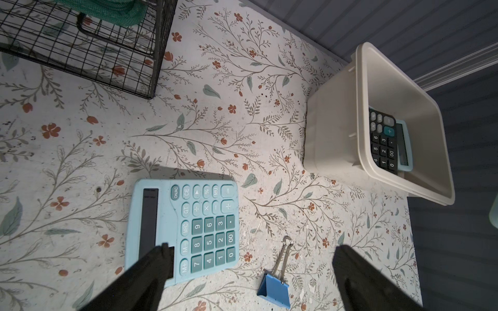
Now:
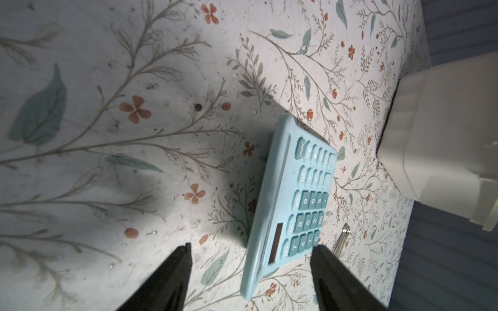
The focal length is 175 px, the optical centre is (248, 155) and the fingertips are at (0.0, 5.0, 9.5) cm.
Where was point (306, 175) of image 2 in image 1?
[191, 207]
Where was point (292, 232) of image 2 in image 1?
[189, 253]
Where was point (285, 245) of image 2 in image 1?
[182, 263]
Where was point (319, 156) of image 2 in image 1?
[204, 191]
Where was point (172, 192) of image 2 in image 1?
[88, 243]
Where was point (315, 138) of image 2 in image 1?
[196, 180]
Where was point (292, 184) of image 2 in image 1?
[175, 217]
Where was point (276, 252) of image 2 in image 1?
[173, 270]
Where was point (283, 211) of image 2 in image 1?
[171, 238]
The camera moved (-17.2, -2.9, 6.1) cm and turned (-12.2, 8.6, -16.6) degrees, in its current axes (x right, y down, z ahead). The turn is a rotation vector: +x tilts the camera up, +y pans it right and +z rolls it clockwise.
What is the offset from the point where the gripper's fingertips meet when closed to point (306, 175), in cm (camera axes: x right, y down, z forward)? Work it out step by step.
Same point in image 1: (191, 207)
Lens distortion: small
Corrected for the turn = (191, 207) rotated by (12.2, -8.6, 16.6) degrees = (155, 148)
Parallax in x = 155 - 306 = -151 px
Pixels from centre = 155 - 248 = -93 px
Depth = (focal length * move right - pixels from centre * move ahead) / parallax = (175 * (-17.2) - (-93) * 6.1) / (-151) = (-3010 - (-567.3)) / (-151) = -2442.7 / (-151) = 16.2 cm
Right of the camera ≈ 5.4 cm
Down from the camera ≈ 1.7 cm
From the fingertips = (right, down, depth) - fingertips = (5.4, 1.7, 16.2) - (0.0, 5.0, 9.5) = (5.4, -3.3, 6.7) cm
If I closed now, would that point be between the fingertips? no
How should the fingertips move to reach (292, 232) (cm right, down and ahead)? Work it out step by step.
Same point in image 1: (189, 253)
Lens distortion: small
Corrected for the turn = (189, 253) rotated by (12.2, -8.6, 16.6) degrees = (144, 191)
Parallax in x = 144 - 292 = -148 px
Pixels from centre = 144 - 248 = -104 px
Depth = (focal length * move right - pixels from centre * move ahead) / parallax = (175 * (-17.2) - (-104) * 6.1) / (-148) = (-3010 - (-634.4)) / (-148) = -2375.6 / (-148) = 16.1 cm
Right of the camera ≈ 4.0 cm
Down from the camera ≈ 6.7 cm
From the fingertips = (right, down, depth) - fingertips = (4.0, 6.7, 16.1) - (0.0, 5.0, 9.5) = (4.0, 1.7, 6.6) cm
If I closed now, would that point be between the fingertips? no
